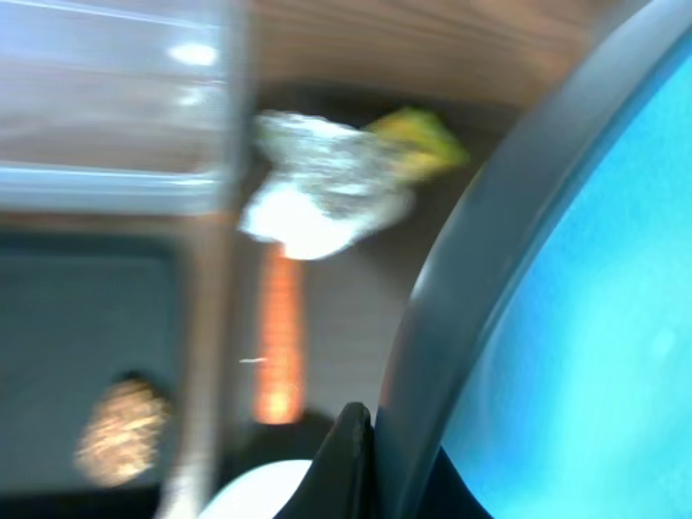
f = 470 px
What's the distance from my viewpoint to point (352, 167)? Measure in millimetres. 356 mm
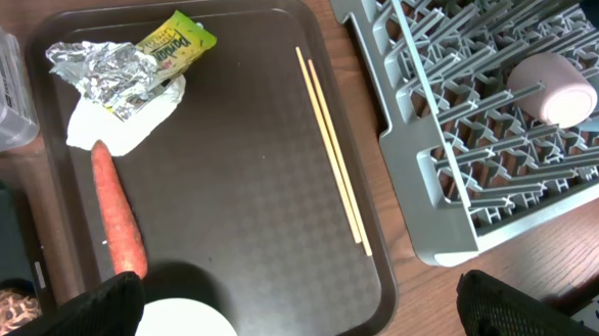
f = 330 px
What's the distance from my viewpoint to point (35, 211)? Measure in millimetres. 303 mm
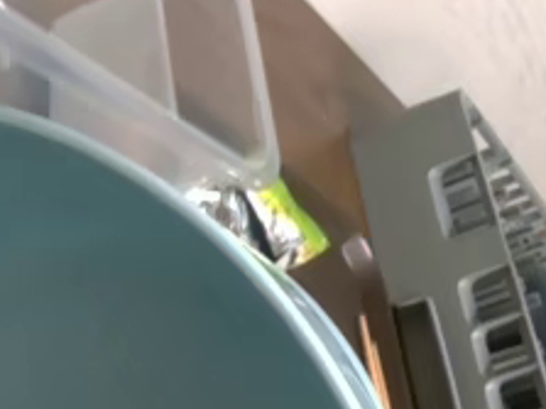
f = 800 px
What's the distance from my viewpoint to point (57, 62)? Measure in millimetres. 188 mm
